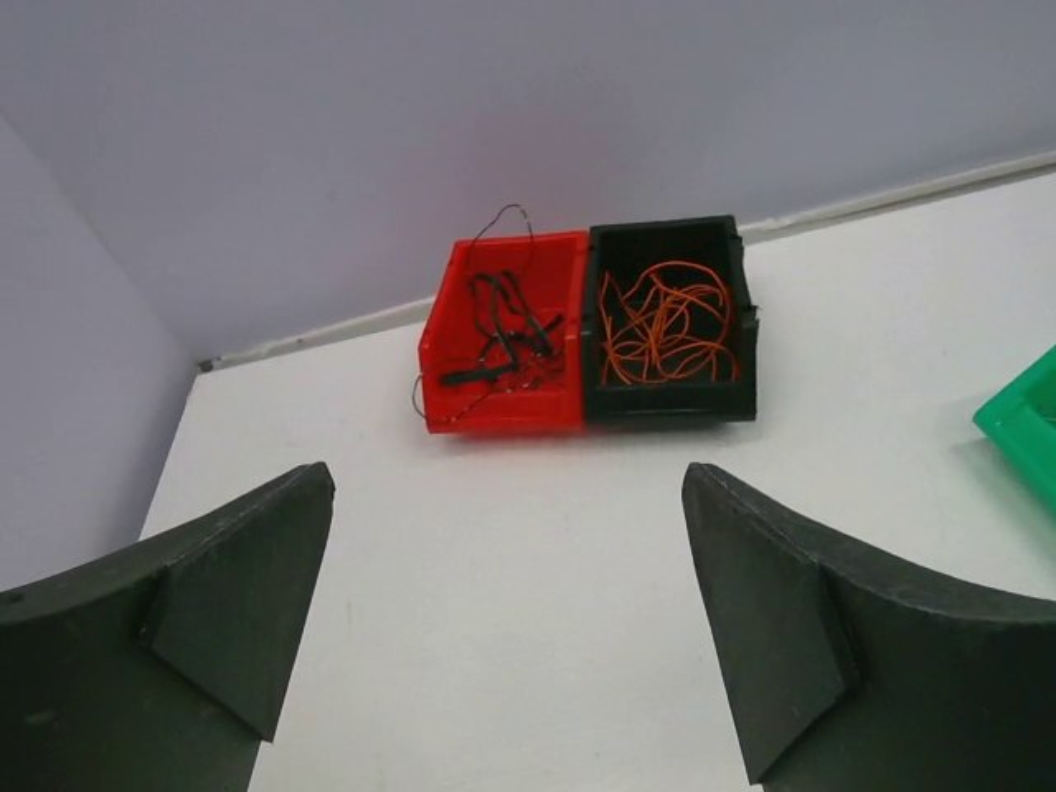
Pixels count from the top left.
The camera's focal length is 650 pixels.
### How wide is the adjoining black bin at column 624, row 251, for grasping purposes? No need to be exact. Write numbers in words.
twelve centimetres

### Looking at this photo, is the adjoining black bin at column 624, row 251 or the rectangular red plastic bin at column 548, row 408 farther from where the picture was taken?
the adjoining black bin

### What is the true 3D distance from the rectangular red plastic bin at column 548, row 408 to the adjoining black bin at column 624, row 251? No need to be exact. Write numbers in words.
seventeen centimetres

